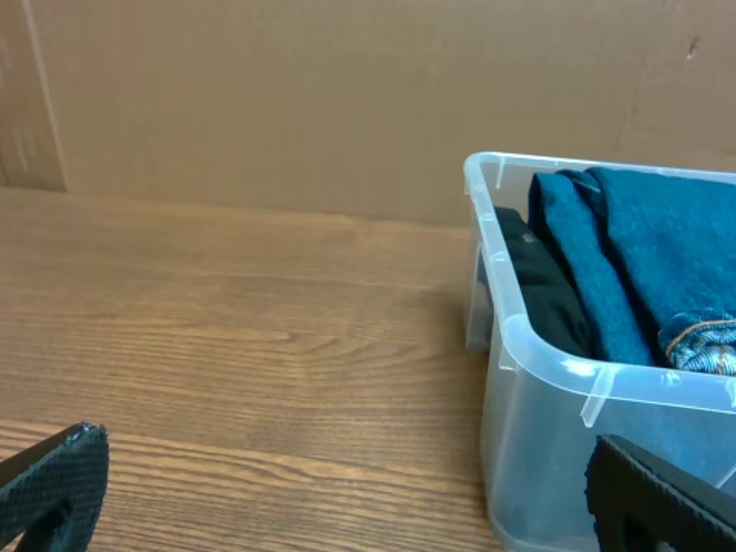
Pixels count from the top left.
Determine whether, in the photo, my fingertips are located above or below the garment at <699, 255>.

below

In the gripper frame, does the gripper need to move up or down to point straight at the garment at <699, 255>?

down

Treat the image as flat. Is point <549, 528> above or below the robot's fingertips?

below

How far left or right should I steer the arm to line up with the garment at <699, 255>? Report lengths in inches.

right by 7.8

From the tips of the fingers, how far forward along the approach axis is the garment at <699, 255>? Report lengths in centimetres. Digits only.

18.3

